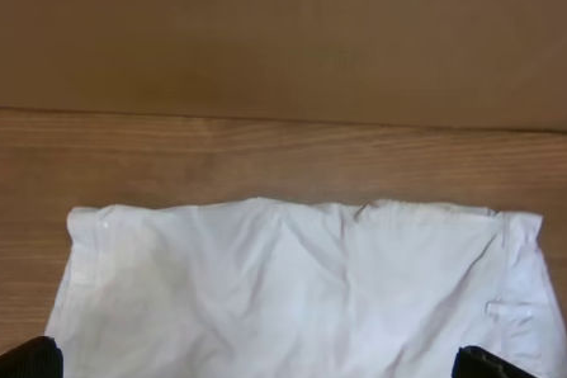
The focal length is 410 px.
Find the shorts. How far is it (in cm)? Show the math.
Location: (294, 317)
Opposite edges: (48, 320), (562, 320)
Span in pixels = 562 - 48 = 514 px
Physical span ≈ 54.4 cm
Distance from the camera = focal length · physical span / span in pixels = 410 · 54.4 / 514 = 43.4 cm
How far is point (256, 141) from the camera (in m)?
0.481
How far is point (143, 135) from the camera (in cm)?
47.2
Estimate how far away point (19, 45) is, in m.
0.353
